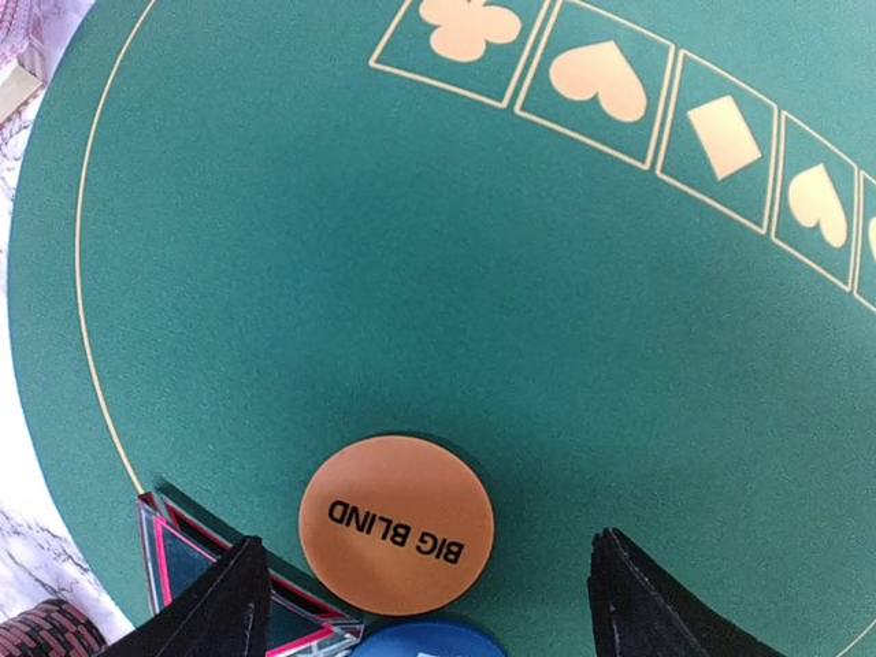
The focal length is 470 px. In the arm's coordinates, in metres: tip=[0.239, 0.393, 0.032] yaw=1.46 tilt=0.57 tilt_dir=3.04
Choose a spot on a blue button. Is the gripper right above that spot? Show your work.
Blue button: at (418, 637)
Spot straight below the gripper: (432, 542)
Gap right in the image ≈ -0.004 m
Gap up in the image ≈ -0.029 m
Image right, in the arm's axes = (cos(yaw), sin(yaw)) = (cos(1.46), sin(1.46)) = (0.111, 0.994)
Image up, in the arm's axes = (-sin(yaw), cos(yaw)) = (-0.994, 0.111)
Move = gap right · image right + gap up · image up = -0.004 · (0.111, 0.994) + (-0.029) · (-0.994, 0.111) = (0.028, -0.007) m
Target = tip + move = (0.239, 0.393) + (0.028, -0.007) = (0.267, 0.386) m
Length of the move = √(0.028² + (-0.007)²) = 0.029 m
Lined up (within 0.02 m)? 0.029 ≥ 0.02, so no
